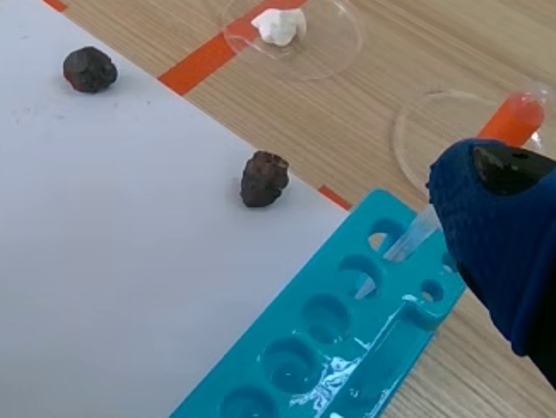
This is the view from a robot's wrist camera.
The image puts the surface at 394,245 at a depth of 261 millimetres.
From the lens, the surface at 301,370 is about 229 millimetres away.
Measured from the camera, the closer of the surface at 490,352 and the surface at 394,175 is the surface at 490,352.
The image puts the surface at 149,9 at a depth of 419 millimetres.
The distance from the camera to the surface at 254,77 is 400 millimetres.
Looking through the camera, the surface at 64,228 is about 320 millimetres away.
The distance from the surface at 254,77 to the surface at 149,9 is 86 millimetres.
